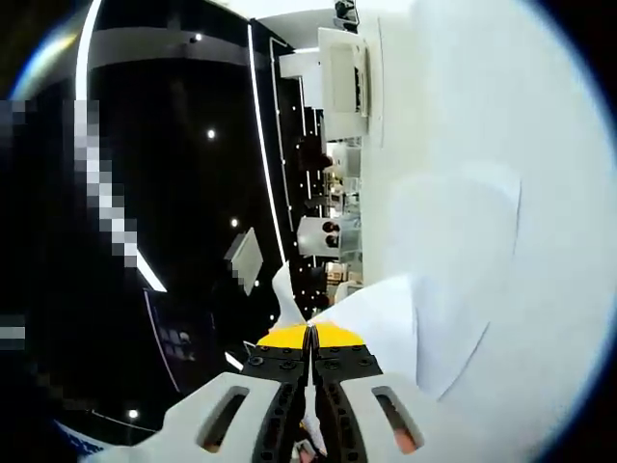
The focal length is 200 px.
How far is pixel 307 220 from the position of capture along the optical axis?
718.4 cm

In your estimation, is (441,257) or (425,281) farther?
(425,281)

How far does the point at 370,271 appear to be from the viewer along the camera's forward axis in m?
0.501

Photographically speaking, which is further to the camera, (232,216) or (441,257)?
(232,216)

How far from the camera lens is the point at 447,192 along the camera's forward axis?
11.4cm

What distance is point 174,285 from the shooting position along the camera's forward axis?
221.7cm

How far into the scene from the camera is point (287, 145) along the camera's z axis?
17.821 ft

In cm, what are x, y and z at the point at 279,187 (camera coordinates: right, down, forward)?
(-79.6, -121.5, 520.6)

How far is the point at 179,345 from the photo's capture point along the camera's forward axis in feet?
2.070

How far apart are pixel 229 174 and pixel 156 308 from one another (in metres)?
2.995

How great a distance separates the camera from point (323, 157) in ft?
8.453

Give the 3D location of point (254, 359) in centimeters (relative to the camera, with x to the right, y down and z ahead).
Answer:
(-2.2, 5.0, 6.8)

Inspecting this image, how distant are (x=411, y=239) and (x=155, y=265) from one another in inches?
103.86

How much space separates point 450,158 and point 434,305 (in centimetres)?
10.4

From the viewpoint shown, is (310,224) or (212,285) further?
(310,224)

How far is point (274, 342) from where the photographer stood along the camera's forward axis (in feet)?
0.282

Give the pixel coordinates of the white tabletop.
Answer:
[482,145]

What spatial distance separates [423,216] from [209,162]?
10.476 feet
